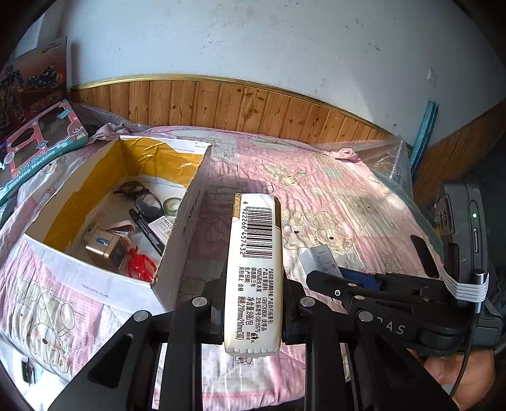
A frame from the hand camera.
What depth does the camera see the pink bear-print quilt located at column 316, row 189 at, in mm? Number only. 565
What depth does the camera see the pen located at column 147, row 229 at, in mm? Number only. 313
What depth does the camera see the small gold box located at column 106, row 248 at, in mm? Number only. 224
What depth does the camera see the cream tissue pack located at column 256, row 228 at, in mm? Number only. 88
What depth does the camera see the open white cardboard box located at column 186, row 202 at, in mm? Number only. 239
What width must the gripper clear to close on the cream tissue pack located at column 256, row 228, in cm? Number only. 2.4
